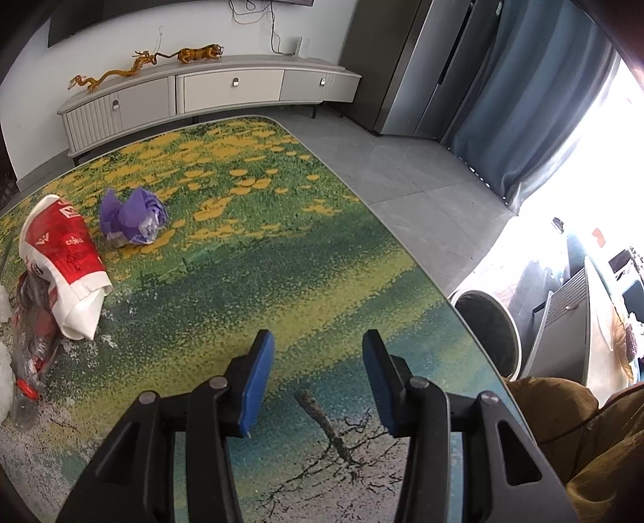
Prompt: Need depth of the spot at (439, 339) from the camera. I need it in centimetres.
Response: ~14.9 cm.

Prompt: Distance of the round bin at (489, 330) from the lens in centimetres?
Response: ~41.8 cm.

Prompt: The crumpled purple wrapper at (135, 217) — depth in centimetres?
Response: ~11.6 cm.

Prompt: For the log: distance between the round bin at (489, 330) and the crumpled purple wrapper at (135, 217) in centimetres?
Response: ~57.8 cm.

